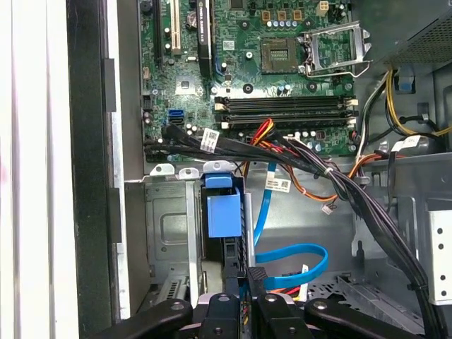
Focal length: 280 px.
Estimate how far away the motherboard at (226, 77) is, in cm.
32.3
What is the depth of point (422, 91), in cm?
34.1
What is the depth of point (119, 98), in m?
0.166
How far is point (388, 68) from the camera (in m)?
0.311
